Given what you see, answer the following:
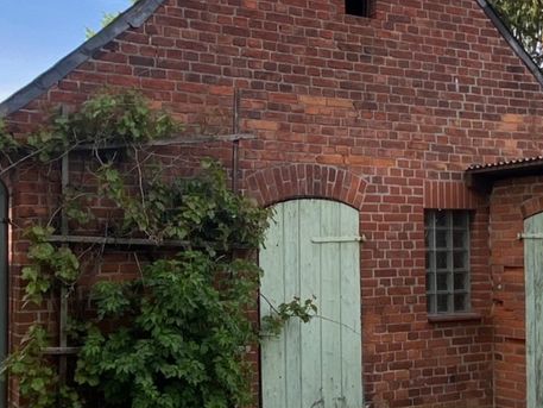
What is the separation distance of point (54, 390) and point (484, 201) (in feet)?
16.6

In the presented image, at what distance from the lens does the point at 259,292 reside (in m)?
6.52

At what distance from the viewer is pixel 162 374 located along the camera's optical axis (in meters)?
5.18

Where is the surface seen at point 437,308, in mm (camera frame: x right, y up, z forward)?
(1833, -1155, 7807)

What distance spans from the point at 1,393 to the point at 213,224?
7.00ft

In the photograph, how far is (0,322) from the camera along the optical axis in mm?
5515

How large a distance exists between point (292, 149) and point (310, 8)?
144cm

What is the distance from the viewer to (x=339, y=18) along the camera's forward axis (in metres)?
7.32

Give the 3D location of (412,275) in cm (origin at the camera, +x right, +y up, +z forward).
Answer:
(149, -75, 746)

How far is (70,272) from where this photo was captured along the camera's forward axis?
206 inches

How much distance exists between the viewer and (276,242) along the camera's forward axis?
667 centimetres

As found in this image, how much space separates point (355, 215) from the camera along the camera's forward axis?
7.15 meters

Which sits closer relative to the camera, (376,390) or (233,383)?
(233,383)

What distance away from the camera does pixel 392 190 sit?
7.40m

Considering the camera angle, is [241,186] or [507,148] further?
[507,148]

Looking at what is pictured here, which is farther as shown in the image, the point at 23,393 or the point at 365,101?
the point at 365,101

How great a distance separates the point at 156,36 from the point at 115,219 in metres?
1.71

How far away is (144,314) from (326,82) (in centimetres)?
315

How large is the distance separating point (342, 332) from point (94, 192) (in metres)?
2.82

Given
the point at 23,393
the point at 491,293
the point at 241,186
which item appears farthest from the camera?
the point at 491,293

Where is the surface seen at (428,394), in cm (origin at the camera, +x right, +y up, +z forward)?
(166, -201, 744)

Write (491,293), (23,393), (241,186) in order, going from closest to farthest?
(23,393), (241,186), (491,293)

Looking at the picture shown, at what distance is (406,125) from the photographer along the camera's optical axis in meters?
7.58
